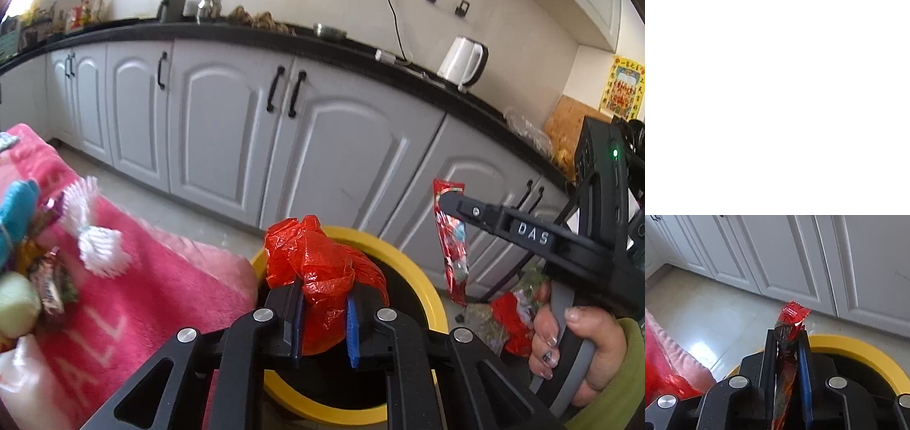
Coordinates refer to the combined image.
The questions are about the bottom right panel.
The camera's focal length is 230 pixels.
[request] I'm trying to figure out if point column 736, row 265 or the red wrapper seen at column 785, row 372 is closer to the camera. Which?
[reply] red wrapper seen at column 785, row 372
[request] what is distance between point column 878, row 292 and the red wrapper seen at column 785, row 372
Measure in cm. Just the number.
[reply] 60.8
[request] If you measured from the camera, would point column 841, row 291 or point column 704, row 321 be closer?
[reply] point column 841, row 291
